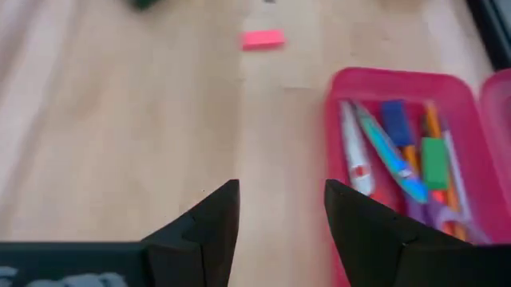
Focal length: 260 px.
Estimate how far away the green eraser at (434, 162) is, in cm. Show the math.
Physical size: about 4.9 cm
Opposite edges: (434, 137), (436, 189)
Size in the image = sqrt((436 - 434)^2 + (189 - 137)^2) = 52 px
Depth = focal length * physical size / size in the image = 260 * 4.9 / 52 = 24.5 cm
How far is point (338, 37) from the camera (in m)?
0.31
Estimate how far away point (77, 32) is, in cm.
28.8
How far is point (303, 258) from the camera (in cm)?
21.4
